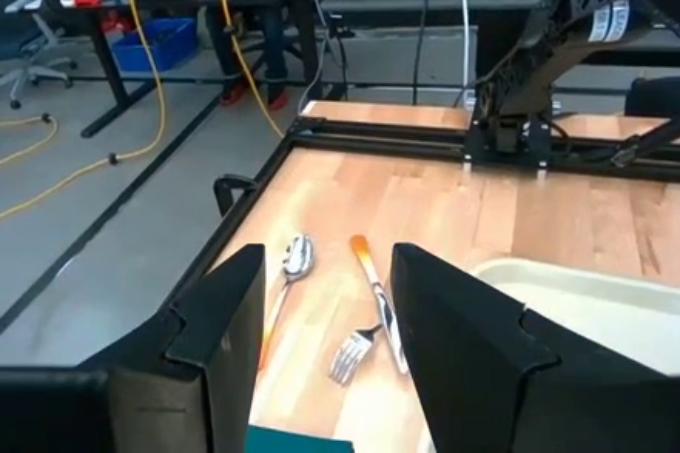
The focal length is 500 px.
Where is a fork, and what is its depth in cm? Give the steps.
Pixel: (358, 342)
Opposite edges: (334, 379), (368, 328)
Apparent size = sqrt((368 - 334)**2 + (379 - 328)**2) = 61 px
Actual size ~ 6.8 cm
Depth = focal length * actual size / apparent size = 500 * 6.8 / 61 = 55.7 cm
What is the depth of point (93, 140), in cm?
298.8
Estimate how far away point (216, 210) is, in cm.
221.8
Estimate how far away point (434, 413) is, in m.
0.084
